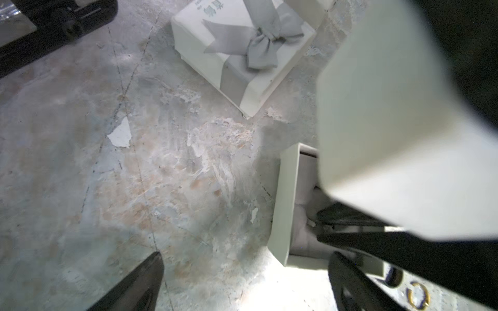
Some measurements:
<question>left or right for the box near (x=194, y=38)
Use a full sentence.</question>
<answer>In this image, the box near (x=194, y=38) sits on the gripper's left.</answer>
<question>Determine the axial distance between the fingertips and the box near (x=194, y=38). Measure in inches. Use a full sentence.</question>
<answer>In the gripper's forward direction, the gap from the tips to the box near (x=194, y=38) measures 2.6 inches.</answer>
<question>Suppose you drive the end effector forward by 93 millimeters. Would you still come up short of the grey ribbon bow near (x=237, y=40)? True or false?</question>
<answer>false</answer>
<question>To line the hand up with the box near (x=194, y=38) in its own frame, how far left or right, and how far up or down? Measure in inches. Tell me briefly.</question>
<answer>Go 1.3 inches left and 4.0 inches up.</answer>
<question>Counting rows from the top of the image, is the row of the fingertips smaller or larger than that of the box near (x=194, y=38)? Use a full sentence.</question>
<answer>The row number is larger for the fingertips.</answer>
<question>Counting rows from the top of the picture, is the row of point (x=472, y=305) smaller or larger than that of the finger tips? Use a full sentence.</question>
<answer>The row number is larger for point (x=472, y=305).</answer>
